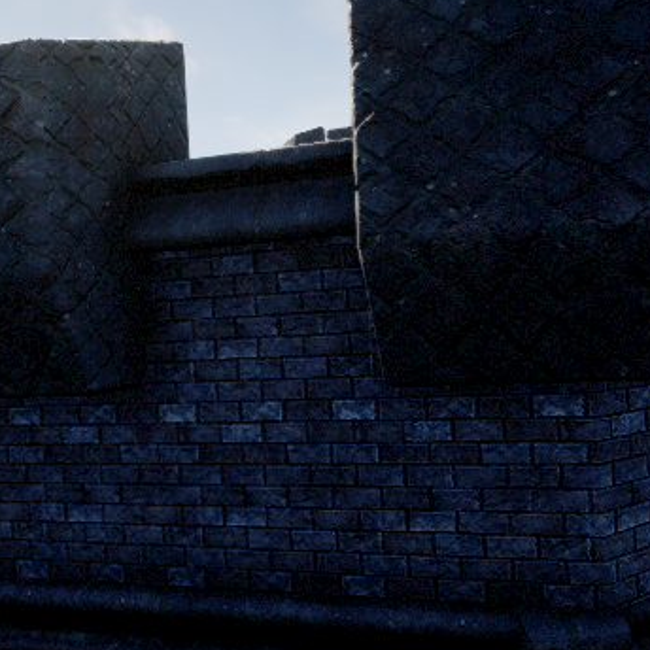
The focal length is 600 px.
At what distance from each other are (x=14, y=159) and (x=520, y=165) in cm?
250

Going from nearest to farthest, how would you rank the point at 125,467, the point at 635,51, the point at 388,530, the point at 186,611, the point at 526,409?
the point at 635,51 → the point at 526,409 → the point at 388,530 → the point at 186,611 → the point at 125,467

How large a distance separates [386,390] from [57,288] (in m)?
1.73

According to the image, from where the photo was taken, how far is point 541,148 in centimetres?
226

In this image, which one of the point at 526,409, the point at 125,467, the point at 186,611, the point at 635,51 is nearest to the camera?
the point at 635,51

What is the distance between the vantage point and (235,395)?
11.9 ft

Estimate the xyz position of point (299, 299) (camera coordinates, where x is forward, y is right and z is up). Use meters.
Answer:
(3.47, -0.12, 0.14)

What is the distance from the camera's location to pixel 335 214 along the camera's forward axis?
317 centimetres

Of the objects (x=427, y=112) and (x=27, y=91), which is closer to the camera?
(x=427, y=112)

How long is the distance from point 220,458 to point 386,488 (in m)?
1.02

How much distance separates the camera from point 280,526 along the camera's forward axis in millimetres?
3533

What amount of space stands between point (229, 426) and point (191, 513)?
58 centimetres

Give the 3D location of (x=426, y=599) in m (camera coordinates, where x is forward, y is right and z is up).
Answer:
(3.20, 0.55, -1.47)

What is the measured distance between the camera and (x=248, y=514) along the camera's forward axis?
3.61 metres

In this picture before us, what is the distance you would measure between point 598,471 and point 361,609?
4.75 feet

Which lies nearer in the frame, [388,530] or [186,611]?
[388,530]

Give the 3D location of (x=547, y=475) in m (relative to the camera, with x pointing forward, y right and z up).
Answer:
(2.93, 1.13, -0.77)

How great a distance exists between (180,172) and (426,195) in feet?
5.78

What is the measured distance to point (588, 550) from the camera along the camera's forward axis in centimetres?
285

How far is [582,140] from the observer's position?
7.19 ft

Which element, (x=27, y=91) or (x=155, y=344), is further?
(x=155, y=344)

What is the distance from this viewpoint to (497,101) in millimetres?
2328

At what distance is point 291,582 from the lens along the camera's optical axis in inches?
138
